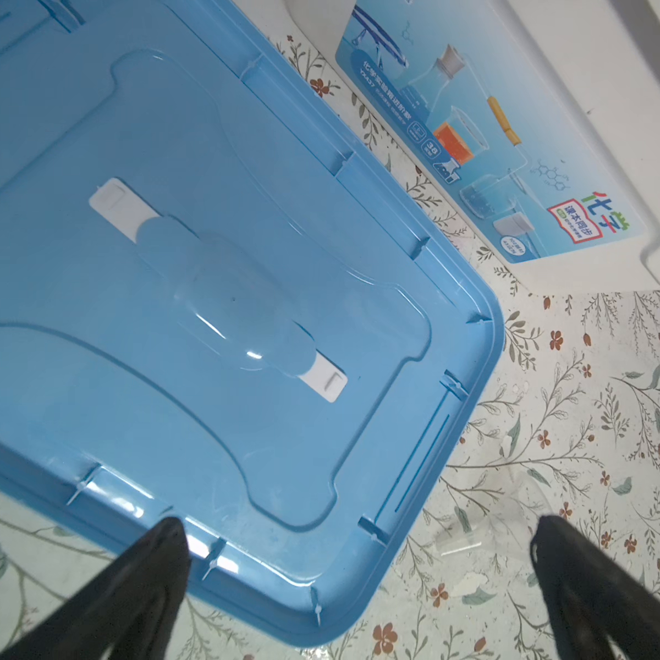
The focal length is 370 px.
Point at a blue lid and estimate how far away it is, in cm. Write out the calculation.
Location: (182, 322)
Edges: (26, 502), (269, 43)
Size in pixels = √((269 − 26)² + (502 − 43)²) = 519 px
Real size ≈ 25.8 cm
Depth = focal length × real size ÷ size in pixels = 370 × 25.8 ÷ 519 = 18.4 cm
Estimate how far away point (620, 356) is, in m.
0.353
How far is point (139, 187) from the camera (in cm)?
19.6
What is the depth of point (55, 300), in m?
0.180
